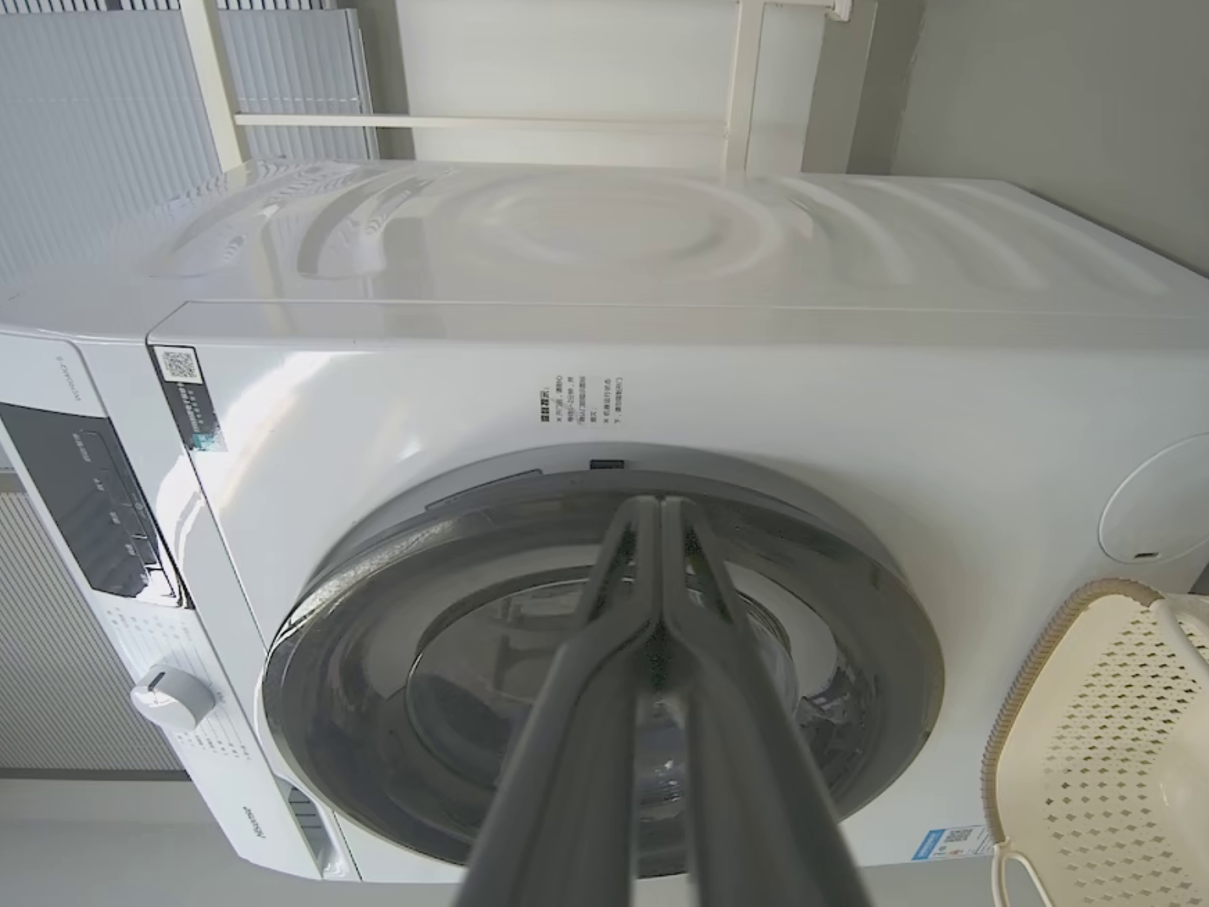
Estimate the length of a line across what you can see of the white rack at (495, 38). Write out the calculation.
True span ~ 80.2 cm
Edges: (187, 38), (760, 38)
Span in pixels = 760 - 187 = 573 px
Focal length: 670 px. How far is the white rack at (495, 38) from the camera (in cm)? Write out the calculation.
Depth = focal length * true span / span in pixels = 670 * 80.2 / 573 = 93.8 cm
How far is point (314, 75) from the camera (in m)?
1.001
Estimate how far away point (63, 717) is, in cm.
162.4
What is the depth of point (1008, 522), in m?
0.421
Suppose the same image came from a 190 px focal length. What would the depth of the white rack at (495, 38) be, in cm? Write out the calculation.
Depth = focal length * true span / span in pixels = 190 * 80.2 / 573 = 26.6 cm
